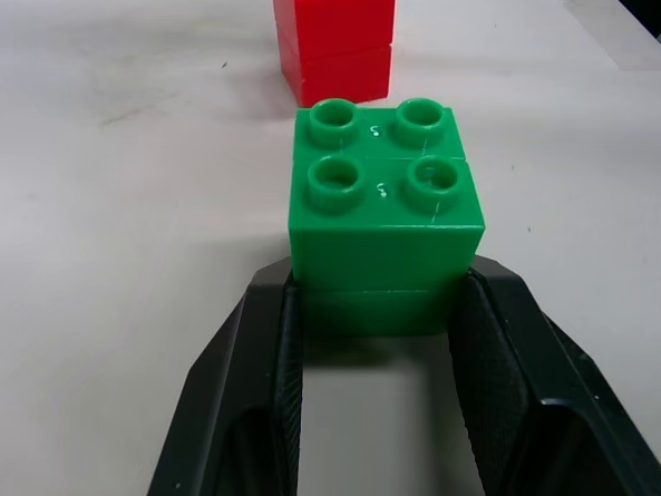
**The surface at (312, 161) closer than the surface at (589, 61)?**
Yes

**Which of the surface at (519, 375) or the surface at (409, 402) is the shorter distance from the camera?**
surface at (519, 375)

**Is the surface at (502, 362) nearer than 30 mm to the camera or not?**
No

